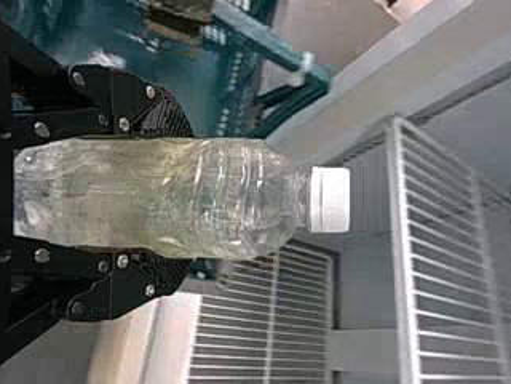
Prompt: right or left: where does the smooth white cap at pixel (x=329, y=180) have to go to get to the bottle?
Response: Left.

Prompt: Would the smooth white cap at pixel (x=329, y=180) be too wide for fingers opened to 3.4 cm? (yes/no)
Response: No.

